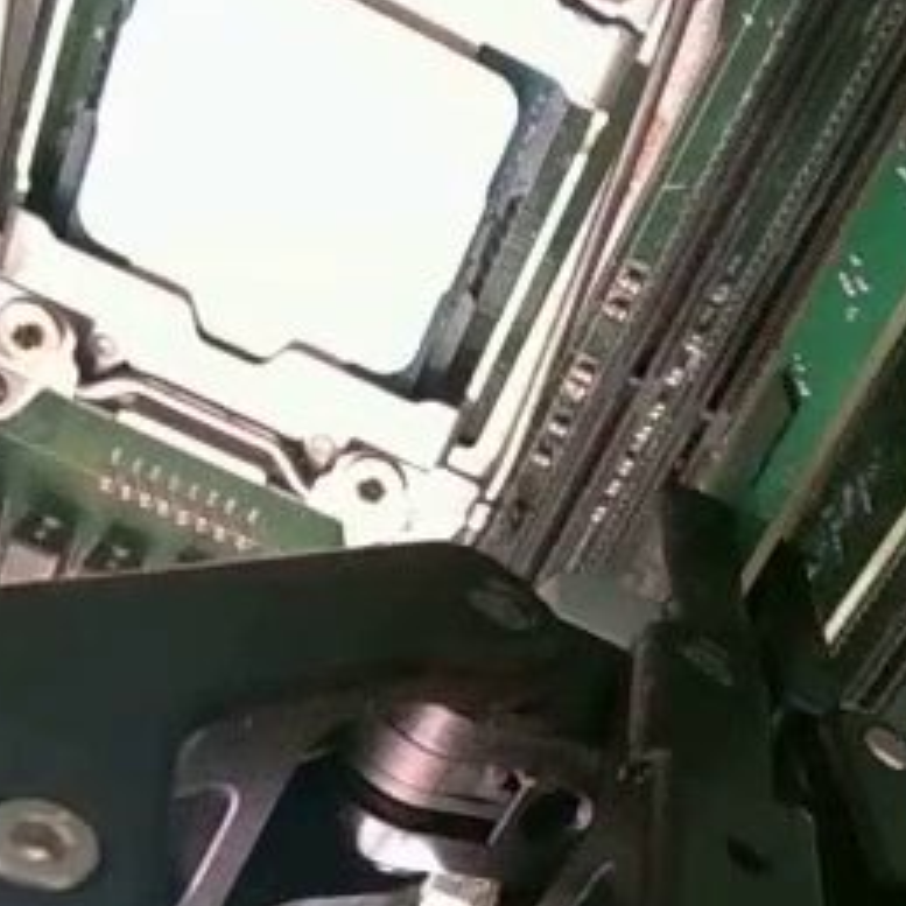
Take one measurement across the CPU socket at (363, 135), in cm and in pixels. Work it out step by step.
Physical size ≈ 7.0 cm
Edges: (41, 54), (638, 205)
Size in the image = √((638 - 41)² + (205 - 54)²) = 616 px
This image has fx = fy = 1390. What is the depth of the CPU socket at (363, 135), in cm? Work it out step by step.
Depth = focal length × physical size / size in the image = 1390 × 7.0 / 616 = 15.8 cm
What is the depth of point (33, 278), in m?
0.168
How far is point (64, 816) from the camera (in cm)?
7.6
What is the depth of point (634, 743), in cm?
10.8
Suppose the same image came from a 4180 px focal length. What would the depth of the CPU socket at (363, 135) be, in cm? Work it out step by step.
Depth = focal length × physical size / size in the image = 4180 × 7.0 / 616 = 47.5 cm
